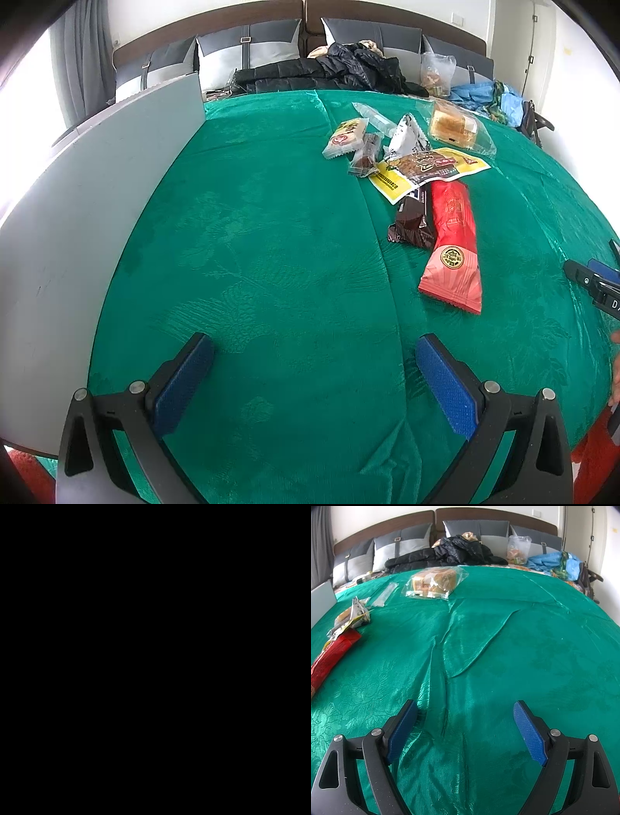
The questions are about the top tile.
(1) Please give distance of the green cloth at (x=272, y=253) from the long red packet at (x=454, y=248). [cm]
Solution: It's about 11.0 cm.
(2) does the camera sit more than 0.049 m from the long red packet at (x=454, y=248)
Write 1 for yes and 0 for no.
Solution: 1
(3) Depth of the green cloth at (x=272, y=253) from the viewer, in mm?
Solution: Roughly 147 mm.
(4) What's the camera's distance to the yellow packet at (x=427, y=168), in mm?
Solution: Roughly 165 mm.
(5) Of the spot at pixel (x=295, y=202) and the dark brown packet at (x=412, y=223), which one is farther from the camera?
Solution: The more distant is the spot at pixel (x=295, y=202).
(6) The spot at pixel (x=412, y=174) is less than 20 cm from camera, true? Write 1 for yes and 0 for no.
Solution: 1
